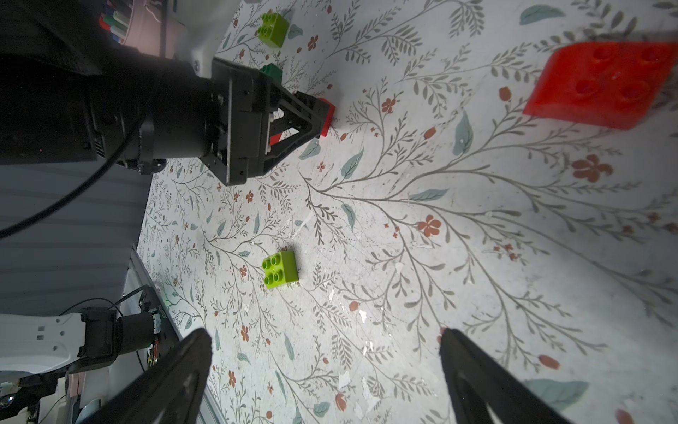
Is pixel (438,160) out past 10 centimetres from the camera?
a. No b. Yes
b
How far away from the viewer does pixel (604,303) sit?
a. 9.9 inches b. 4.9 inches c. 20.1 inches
b
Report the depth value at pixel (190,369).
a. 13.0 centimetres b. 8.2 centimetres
b
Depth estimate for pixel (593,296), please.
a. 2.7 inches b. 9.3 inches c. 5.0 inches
c
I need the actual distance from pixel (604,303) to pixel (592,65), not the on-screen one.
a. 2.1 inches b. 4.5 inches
b
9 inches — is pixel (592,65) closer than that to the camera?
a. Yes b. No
a
